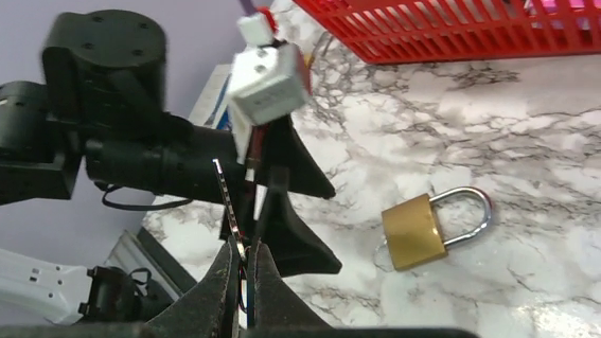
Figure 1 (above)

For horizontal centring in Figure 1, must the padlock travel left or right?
left
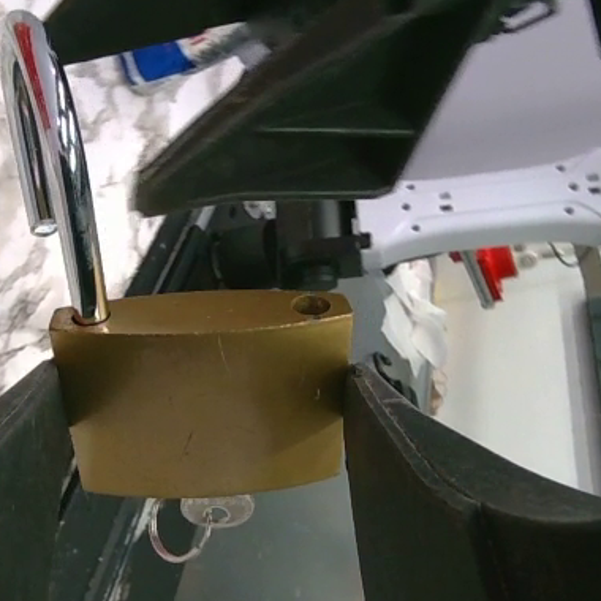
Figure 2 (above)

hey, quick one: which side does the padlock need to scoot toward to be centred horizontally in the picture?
right
